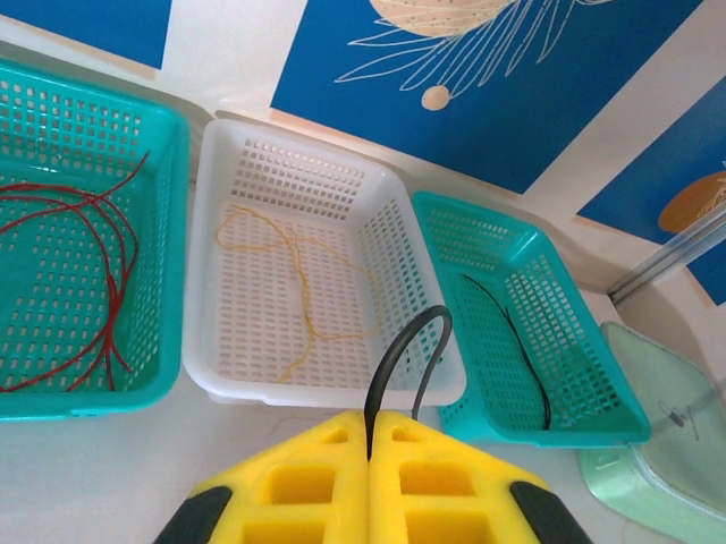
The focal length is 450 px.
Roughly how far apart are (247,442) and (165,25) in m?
0.43

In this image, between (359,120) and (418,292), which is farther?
(359,120)

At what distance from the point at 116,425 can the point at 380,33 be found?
1.540 ft

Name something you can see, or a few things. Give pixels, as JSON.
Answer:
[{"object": "black cable", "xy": [371, 399]}, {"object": "yellowish cable", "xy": [304, 299]}]

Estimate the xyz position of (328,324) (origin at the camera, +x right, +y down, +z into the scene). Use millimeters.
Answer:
(-42, 63, 528)

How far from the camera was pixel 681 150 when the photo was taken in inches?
26.91

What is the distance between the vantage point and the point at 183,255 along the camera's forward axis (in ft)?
1.24

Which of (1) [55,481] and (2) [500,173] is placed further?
(2) [500,173]

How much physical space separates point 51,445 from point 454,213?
20.89 inches

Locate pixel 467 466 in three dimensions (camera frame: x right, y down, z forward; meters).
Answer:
(0.016, 0.031, 0.070)

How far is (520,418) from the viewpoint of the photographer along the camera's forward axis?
0.58 metres

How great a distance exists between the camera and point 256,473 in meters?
0.07

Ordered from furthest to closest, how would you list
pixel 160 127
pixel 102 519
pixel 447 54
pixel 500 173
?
pixel 500 173 → pixel 447 54 → pixel 160 127 → pixel 102 519

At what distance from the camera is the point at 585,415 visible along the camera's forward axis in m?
0.58

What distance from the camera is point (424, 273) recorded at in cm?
51.4

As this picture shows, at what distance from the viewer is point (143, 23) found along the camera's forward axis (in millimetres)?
452

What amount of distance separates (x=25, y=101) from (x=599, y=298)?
0.95 m

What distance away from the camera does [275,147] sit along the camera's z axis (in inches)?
21.80
